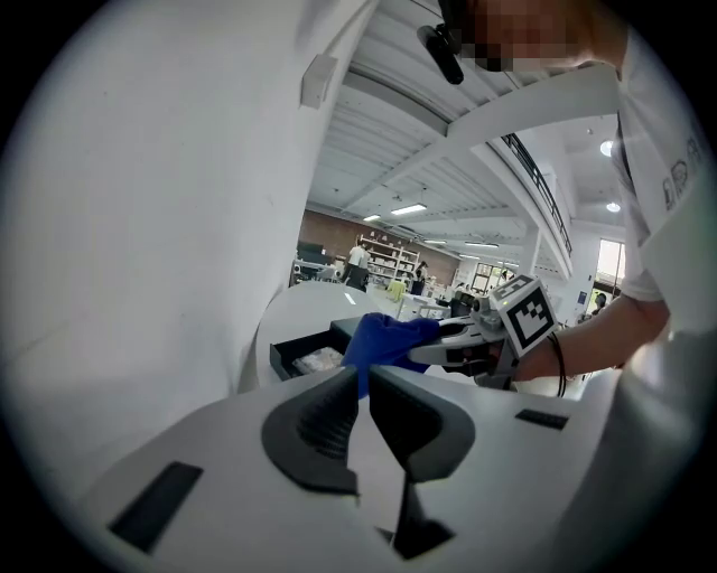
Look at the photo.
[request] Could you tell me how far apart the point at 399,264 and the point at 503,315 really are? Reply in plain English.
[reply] Best guess: 4652 mm.
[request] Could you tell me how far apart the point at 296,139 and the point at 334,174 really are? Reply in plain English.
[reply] Best guess: 3381 mm.
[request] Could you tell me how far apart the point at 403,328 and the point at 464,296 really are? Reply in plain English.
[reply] Best guess: 2569 mm.
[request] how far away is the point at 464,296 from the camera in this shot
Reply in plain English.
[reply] 2275 mm.
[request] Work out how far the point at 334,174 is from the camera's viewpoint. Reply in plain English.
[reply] The depth is 3098 mm.
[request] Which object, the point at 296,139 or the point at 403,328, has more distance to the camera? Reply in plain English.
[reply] The point at 296,139 is farther.
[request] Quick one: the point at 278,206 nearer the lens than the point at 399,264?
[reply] yes
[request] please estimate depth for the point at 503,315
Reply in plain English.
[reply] Roughly 146 mm from the viewpoint.
